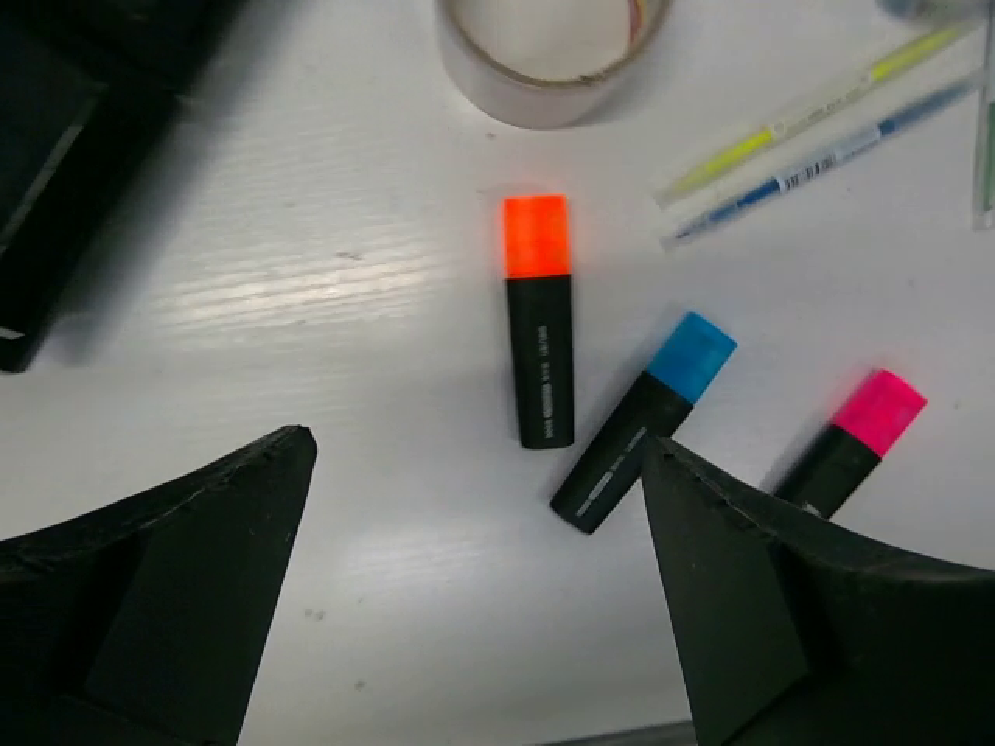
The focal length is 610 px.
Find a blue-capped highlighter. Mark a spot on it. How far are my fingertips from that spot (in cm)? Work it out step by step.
Where the fingertips would meet: at (472, 447), depth ≈ 14.9 cm
Blue-capped highlighter: at (689, 361), depth ≈ 25.5 cm
Ahead = object depth − fingertip depth = 25.5 − 14.9 = 10.6 cm
Right of the fingertips ≈ 8.6 cm
Down from the fingertips ≈ -2.4 cm
Total distance = √(ahead² + right² + down²) = √(10.6² + 8.6² + (-2.4)²) = 13.9 cm
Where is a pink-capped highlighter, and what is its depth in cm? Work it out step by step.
Pixel: (879, 412)
Edges: (827, 427), (875, 467)
Size in the image = √((875 − 827)² + (467 − 427)²) = 62 px
True size ≈ 2.6 cm
Depth = focal length × true size ÷ size in the image = 610 × 2.6 ÷ 62 = 25.6 cm
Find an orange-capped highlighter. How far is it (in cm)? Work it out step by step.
Pixel: (537, 221)
Edges: (535, 197), (544, 448)
Size in the image = √((544 − 535)² + (448 − 197)²) = 251 px
True size ≈ 10.3 cm
Depth = focal length × true size ÷ size in the image = 610 × 10.3 ÷ 251 = 25.0 cm
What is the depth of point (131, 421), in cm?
25.7
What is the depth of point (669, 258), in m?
0.26
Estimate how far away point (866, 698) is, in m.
0.06
